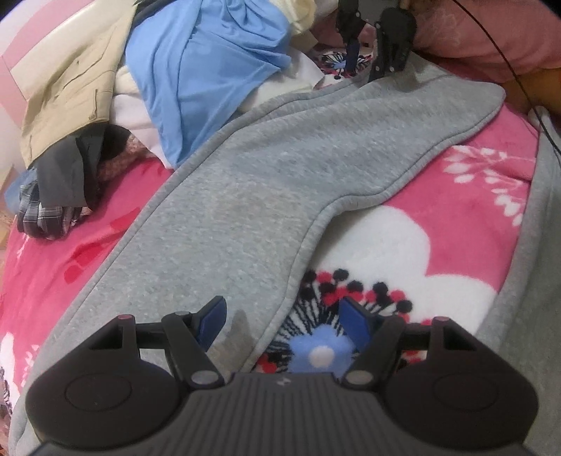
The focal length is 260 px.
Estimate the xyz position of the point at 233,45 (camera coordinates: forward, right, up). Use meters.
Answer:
(0.248, -0.056, 0.231)

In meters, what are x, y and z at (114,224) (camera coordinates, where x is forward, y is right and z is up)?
(0.261, -0.192, 0.018)

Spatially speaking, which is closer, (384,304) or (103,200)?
(384,304)

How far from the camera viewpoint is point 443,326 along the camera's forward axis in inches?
3.07

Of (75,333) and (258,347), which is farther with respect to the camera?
(75,333)

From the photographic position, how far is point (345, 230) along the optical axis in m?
0.197

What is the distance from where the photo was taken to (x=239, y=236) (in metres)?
0.213

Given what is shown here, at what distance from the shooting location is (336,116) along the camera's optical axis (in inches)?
9.35

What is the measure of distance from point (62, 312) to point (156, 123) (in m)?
0.250

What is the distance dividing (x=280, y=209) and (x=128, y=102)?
0.238 m

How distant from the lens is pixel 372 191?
0.657 ft

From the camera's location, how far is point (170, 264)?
21.9cm

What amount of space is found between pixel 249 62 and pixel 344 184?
0.628 feet

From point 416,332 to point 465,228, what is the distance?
0.458ft

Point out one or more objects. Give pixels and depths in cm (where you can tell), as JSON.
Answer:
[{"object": "pink pillow", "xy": [491, 31]}, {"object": "black cable", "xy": [519, 81]}, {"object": "grey fleece garment", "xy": [267, 175], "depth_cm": 22.7}, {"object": "pink flowered blanket", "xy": [455, 196], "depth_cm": 18.7}, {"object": "blue shirt", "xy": [210, 69], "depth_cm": 24.2}]

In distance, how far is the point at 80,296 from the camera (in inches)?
8.75

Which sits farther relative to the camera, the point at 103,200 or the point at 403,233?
the point at 103,200

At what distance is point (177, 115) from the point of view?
24.6cm
